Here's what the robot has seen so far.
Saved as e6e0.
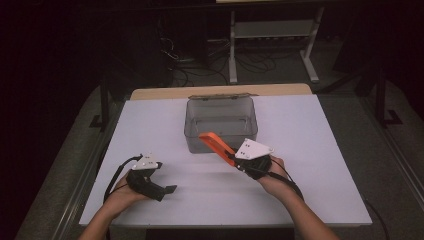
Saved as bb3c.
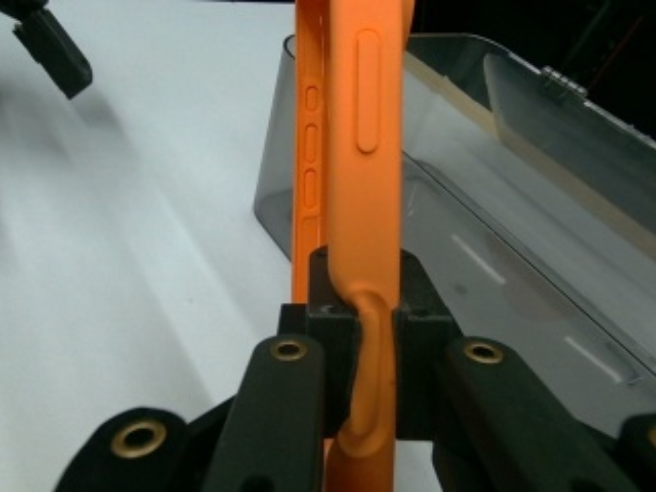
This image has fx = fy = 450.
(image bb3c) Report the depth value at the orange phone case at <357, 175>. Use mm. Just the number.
76
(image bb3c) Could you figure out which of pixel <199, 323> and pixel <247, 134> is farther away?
pixel <247, 134>
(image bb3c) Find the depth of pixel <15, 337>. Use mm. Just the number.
173
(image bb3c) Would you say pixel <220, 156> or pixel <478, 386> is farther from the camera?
pixel <220, 156>
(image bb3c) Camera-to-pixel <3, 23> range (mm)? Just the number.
332
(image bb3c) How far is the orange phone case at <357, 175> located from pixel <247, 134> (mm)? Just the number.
258
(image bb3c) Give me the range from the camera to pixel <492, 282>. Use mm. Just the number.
277
